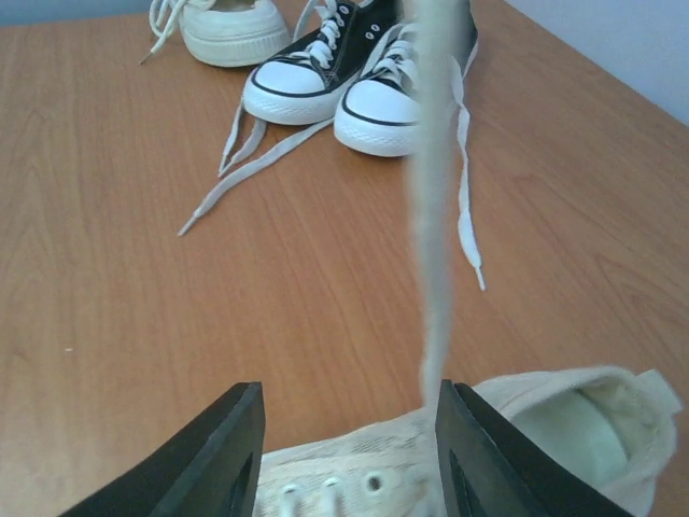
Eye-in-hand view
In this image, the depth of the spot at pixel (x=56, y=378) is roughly 23 centimeters.
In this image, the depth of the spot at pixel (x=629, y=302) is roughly 28 centimeters.
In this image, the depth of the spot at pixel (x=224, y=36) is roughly 41 centimeters.
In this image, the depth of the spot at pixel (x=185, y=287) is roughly 27 centimeters.
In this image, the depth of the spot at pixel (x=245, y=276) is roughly 28 centimeters.
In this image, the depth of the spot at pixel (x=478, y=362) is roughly 25 centimeters.
